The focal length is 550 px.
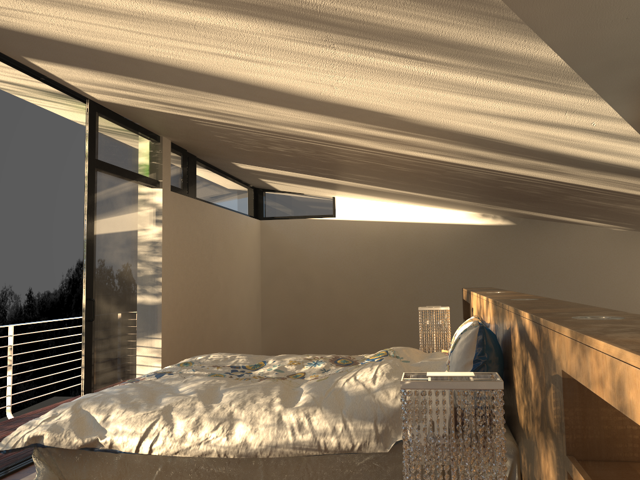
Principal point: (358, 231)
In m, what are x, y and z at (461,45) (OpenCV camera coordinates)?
(0.43, -0.78, 2.32)

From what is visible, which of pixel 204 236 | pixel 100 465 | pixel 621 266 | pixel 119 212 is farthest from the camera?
pixel 621 266

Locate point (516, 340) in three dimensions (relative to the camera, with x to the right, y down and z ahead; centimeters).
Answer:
(60, 42, 211)

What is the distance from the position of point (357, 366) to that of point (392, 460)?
557 mm

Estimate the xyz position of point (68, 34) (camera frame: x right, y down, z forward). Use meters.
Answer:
(-1.48, -1.01, 2.81)

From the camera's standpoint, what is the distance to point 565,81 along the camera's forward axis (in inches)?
101

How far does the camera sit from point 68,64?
3.34 m

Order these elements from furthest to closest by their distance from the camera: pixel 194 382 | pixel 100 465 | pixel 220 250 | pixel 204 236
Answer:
1. pixel 220 250
2. pixel 204 236
3. pixel 194 382
4. pixel 100 465

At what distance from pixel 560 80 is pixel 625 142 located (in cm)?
112

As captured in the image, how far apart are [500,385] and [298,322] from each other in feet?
22.3

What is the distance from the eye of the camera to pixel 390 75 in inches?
110

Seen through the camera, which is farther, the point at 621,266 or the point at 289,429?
the point at 621,266

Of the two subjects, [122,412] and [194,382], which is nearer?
[122,412]

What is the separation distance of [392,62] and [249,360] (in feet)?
6.82

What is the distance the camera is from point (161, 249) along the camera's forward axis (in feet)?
16.8

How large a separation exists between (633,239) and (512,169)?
3.75m

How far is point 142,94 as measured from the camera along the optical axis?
378 cm

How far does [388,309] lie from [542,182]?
339 centimetres

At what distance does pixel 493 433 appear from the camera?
4.28ft

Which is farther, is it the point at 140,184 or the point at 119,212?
the point at 140,184

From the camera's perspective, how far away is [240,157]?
5.76 m

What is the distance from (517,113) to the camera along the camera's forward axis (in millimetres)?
3122

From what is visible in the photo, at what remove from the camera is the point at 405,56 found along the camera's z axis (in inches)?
99.4
